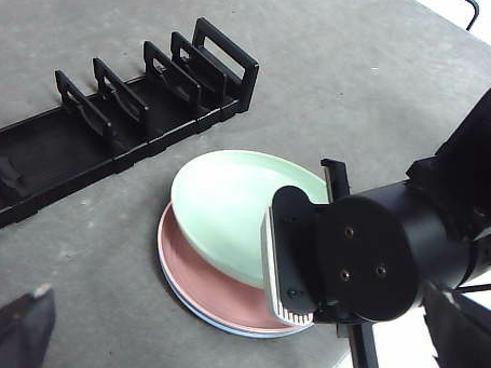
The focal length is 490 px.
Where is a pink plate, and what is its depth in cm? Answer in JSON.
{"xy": [230, 302], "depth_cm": 48.4}
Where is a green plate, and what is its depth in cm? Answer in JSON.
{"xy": [223, 190], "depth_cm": 54.9}
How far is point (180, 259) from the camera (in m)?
0.500
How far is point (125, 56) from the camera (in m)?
0.714
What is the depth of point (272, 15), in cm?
86.2
